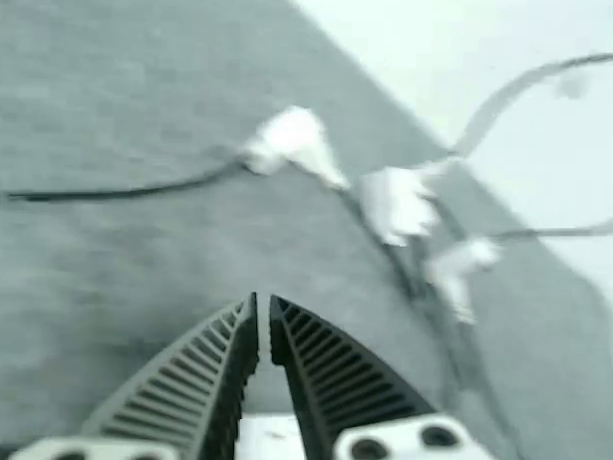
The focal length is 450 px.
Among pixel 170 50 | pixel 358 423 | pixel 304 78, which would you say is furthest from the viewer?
pixel 304 78

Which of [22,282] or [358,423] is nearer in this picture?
[358,423]

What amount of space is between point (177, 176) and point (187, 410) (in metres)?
0.171

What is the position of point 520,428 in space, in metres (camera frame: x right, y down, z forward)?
(0.176, 0.163, 0.373)

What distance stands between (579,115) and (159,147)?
0.438m

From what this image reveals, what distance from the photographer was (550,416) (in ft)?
1.374

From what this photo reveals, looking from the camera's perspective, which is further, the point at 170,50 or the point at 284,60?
the point at 284,60

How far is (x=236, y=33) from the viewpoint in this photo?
0.322 meters

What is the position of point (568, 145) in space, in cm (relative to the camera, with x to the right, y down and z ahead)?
(28.9, -9.3, 50.1)

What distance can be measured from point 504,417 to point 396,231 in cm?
17.9

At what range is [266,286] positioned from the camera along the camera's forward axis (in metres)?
0.244

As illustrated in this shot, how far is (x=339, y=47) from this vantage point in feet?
1.407

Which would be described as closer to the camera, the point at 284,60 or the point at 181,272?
the point at 181,272

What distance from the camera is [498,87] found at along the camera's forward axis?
0.452 metres

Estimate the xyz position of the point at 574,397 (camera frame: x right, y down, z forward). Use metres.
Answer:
(0.281, 0.176, 0.475)

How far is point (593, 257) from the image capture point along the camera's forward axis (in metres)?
0.640

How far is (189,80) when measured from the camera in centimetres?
26.8

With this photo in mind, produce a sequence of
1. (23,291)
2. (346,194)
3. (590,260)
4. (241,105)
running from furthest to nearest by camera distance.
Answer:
(590,260) > (346,194) > (241,105) > (23,291)

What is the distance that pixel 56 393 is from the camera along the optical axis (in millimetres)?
157

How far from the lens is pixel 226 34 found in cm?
31.3

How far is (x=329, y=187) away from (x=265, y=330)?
0.129m

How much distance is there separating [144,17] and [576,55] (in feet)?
1.258

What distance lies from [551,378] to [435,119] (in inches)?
11.42
